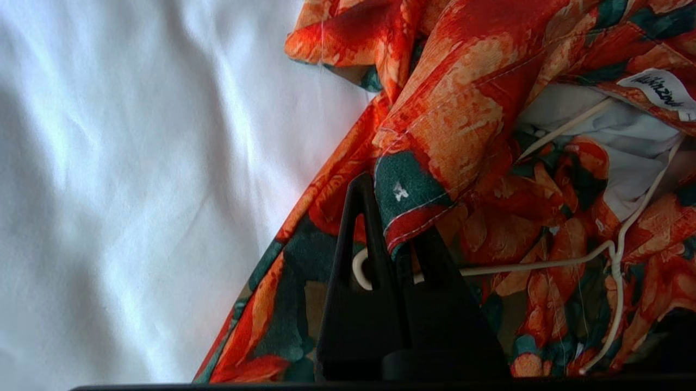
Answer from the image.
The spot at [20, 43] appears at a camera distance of 12 centimeters.
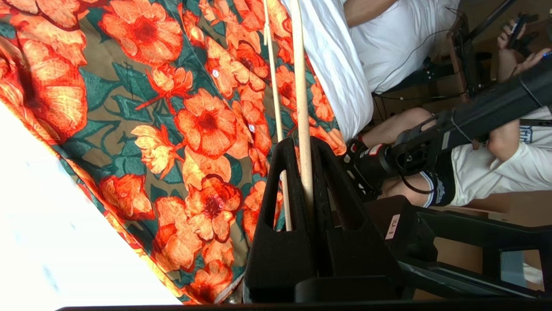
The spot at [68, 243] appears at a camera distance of 28 centimeters.
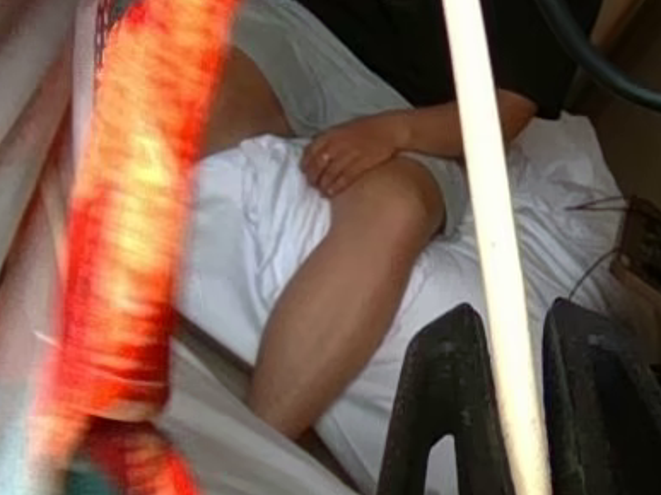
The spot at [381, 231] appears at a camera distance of 146 centimeters.
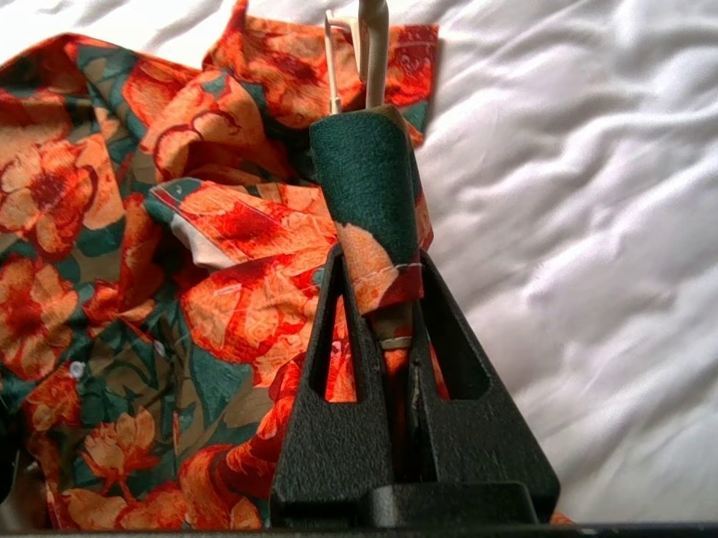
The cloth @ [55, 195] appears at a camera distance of 39 centimeters.
